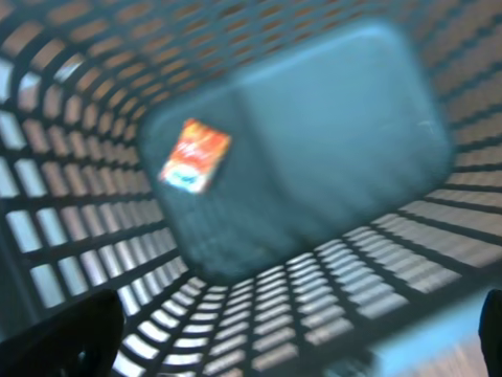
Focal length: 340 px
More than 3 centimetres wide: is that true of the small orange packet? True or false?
true
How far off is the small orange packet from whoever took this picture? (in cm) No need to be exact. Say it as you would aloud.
thirty-eight centimetres
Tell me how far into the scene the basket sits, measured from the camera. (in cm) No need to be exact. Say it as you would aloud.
forty-three centimetres
